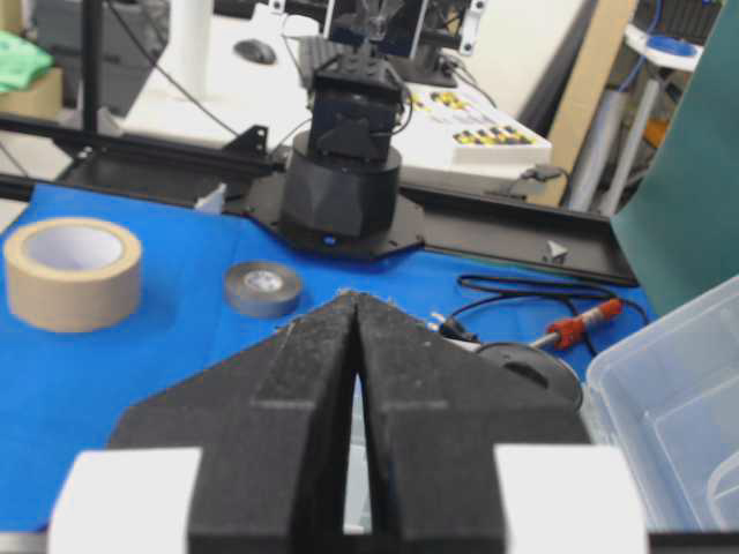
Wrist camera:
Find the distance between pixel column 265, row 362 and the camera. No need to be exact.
4 in

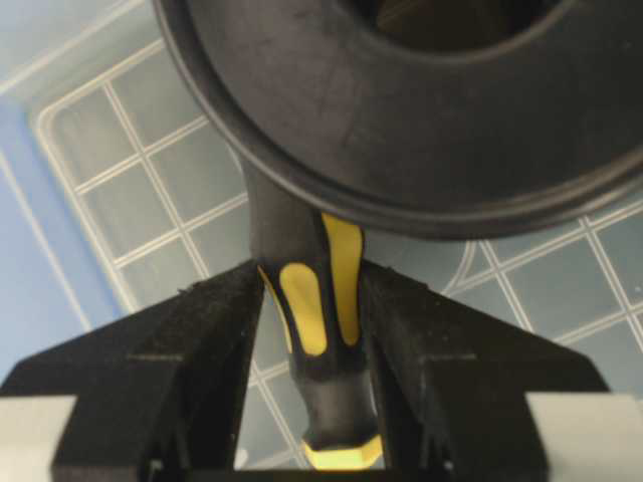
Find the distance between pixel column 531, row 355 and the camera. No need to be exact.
3 in

